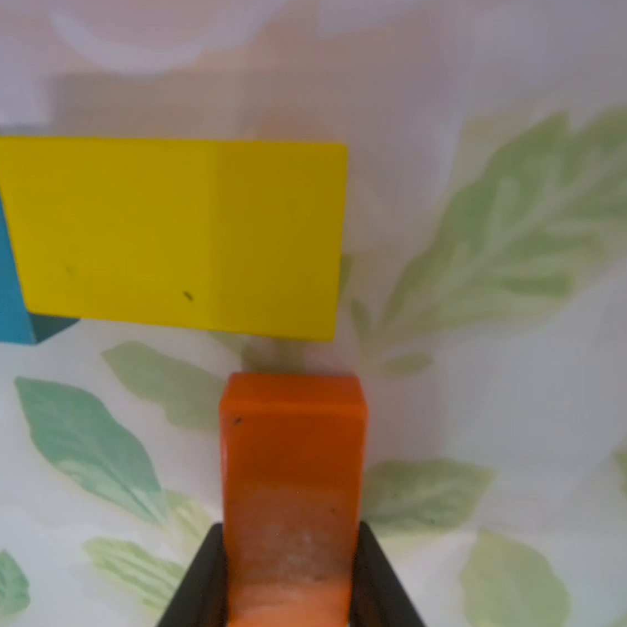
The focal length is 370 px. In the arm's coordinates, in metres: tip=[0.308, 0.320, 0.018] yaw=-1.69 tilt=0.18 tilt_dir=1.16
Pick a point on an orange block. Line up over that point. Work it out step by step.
Orange block: at (292, 464)
Where the gripper would land: (292, 528)
Error right in the image ≈ 0.002 m
Error up in the image ≈ 0.029 m
Image right, in the arm's axes = (cos(yaw), sin(yaw)) = (cos(-1.69), sin(-1.69)) = (-0.119, -0.993)
Image up, in the arm's axes = (-sin(yaw), cos(yaw)) = (0.993, -0.119)
Move = error right × image right + error up × image up = 0.002 × (-0.119, -0.993) + 0.029 × (0.993, -0.119) = (0.029, -0.005) m
Goal = tip + move = (0.308, 0.320) + (0.029, -0.005) = (0.337, 0.315) m
Distance to move = √(0.029² + (-0.005)²) = 0.029 m
Already lined up (within 0.02 m)? 0.029 ≥ 0.02, so no
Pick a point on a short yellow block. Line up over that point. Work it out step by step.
Short yellow block: at (174, 237)
Where the gripper would land: (292, 528)
Error right in the image ≈ -0.019 m
Error up in the image ≈ 0.070 m
Image right, in the arm's axes = (cos(yaw), sin(yaw)) = (cos(-1.69), sin(-1.69)) = (-0.119, -0.993)
Image up, in the arm's axes = (-sin(yaw), cos(yaw)) = (0.993, -0.119)
Move = error right × image right + error up × image up = -0.019 × (-0.119, -0.993) + 0.070 × (0.993, -0.119) = (0.072, 0.011) m
Goal = tip + move = (0.308, 0.320) + (0.072, 0.011) = (0.380, 0.331) m
Distance to move = √(0.072² + 0.011²) = 0.073 m
Already lined up (within 0.02 m)? 0.073 ≥ 0.02, so no
